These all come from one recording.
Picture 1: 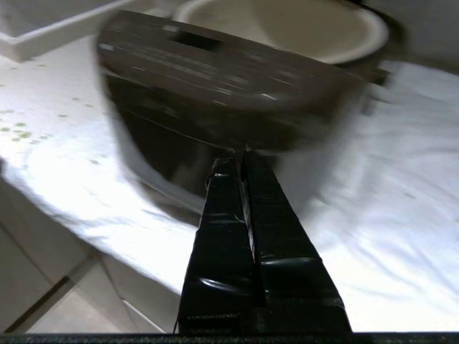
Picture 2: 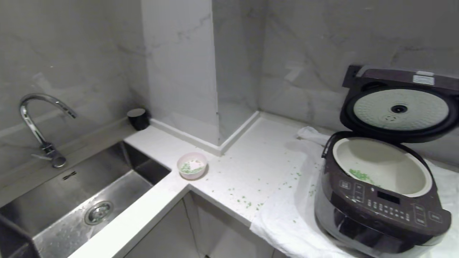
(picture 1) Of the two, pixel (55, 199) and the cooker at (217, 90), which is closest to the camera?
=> Should be the cooker at (217, 90).
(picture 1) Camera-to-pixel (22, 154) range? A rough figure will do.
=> That's 42 centimeters.
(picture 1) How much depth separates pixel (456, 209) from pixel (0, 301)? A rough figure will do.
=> by 51 centimeters
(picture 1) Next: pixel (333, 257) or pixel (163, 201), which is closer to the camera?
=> Pixel (333, 257) is closest.
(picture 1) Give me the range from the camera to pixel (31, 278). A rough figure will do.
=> Close to 93 centimeters.
